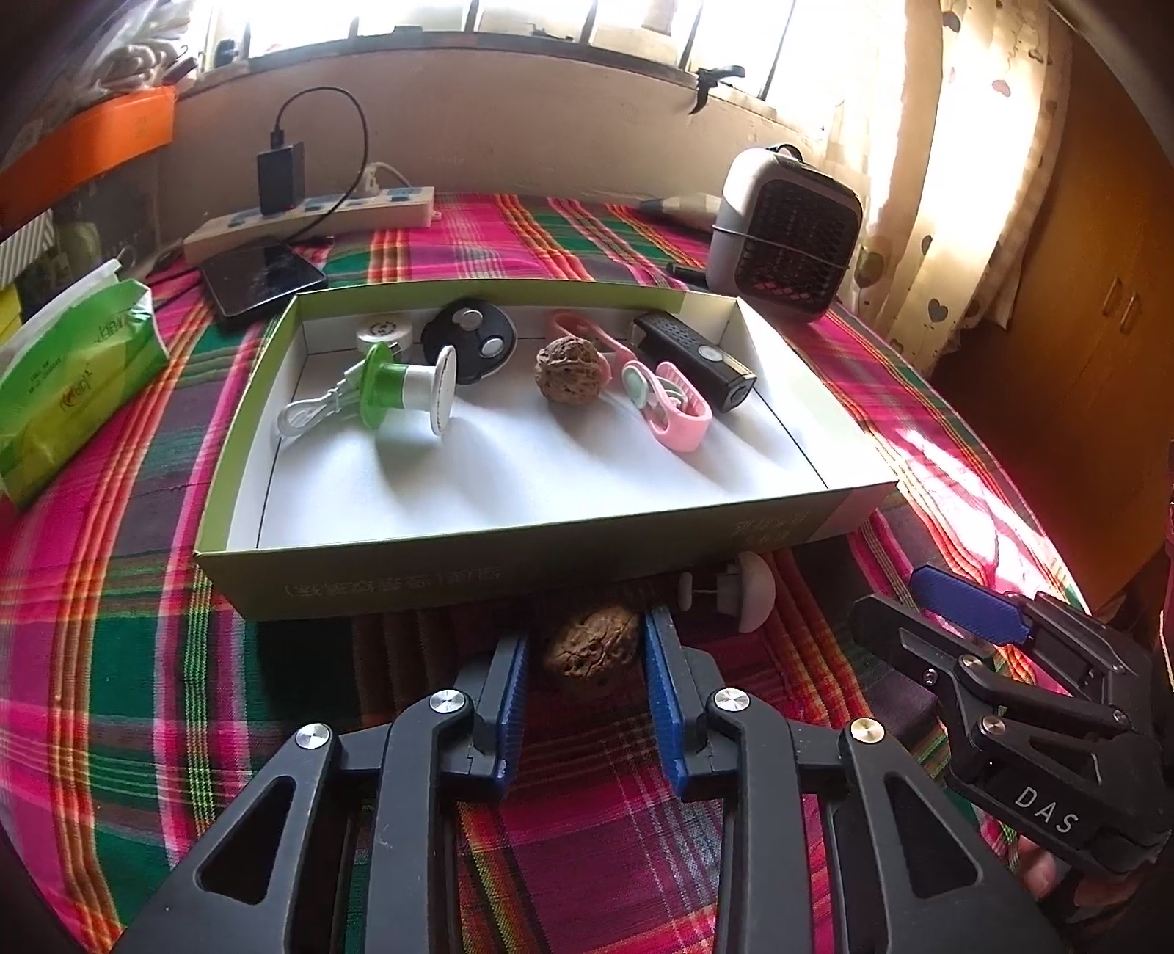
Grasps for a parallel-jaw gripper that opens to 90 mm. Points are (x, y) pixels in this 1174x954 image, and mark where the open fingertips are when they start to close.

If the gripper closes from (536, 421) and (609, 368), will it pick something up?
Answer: Yes

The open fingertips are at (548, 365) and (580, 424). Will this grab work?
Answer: Yes

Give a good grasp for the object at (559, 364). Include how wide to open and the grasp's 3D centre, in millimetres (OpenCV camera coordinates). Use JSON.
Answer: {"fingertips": [[517, 379], [620, 402]], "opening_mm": 46, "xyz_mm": [-8, -47, 193]}

